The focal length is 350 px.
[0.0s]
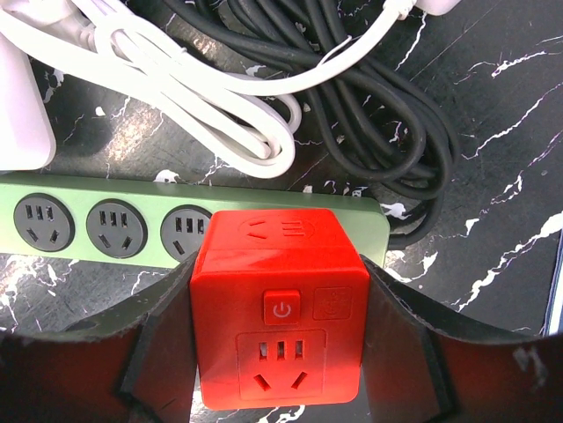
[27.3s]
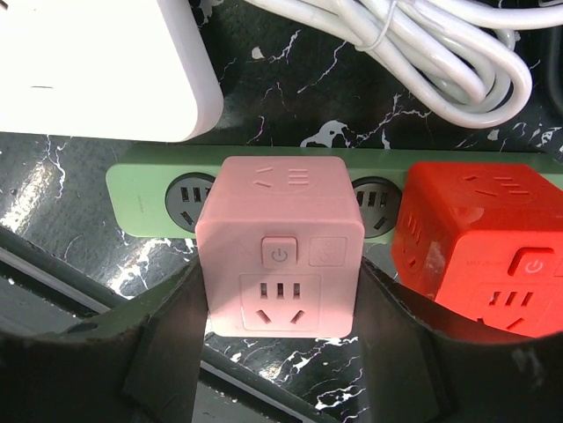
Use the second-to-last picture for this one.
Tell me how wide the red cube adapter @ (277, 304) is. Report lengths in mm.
Approximately 55 mm.
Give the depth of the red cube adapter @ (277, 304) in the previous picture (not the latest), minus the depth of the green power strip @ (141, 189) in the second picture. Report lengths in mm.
-72 mm.
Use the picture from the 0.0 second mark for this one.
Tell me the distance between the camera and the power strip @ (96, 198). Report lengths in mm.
Approximately 197 mm.
